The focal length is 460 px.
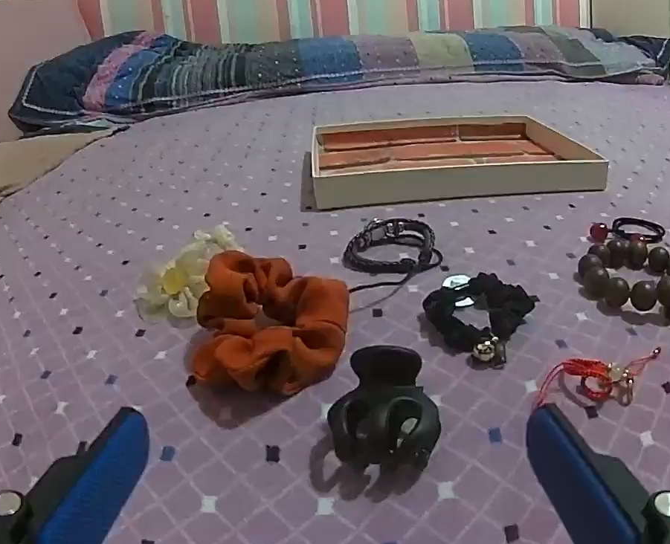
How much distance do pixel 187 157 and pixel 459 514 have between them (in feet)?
2.232

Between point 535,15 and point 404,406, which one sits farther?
point 535,15

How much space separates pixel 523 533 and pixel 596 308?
0.169m

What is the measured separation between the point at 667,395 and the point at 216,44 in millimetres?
1954

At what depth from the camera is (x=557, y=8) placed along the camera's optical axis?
1.626 meters

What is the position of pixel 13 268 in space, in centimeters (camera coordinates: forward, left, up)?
(40.4, 34.4, 0.4)

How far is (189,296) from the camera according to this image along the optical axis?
12.06 inches

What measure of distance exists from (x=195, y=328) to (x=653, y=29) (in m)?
1.828

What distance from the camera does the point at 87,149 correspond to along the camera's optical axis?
2.942 ft

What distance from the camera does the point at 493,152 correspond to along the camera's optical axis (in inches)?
23.15

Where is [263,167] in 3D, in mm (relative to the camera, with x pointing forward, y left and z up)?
(614, 98, 143)

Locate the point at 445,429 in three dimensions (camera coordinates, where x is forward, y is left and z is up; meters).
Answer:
(0.207, -0.053, -0.076)

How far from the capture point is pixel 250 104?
1.131 meters

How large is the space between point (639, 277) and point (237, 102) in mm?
1131

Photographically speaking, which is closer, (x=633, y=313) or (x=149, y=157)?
(x=633, y=313)

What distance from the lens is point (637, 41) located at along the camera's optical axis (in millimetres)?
1281

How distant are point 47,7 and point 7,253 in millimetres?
1544

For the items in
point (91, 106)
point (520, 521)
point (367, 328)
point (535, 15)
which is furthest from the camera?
point (535, 15)

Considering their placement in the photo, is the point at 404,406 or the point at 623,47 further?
the point at 623,47

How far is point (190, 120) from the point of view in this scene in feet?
3.340

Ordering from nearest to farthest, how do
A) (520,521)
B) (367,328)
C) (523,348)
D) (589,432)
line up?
(520,521) < (589,432) < (523,348) < (367,328)

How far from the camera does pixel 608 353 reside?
23.0 cm

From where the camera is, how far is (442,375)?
0.772ft
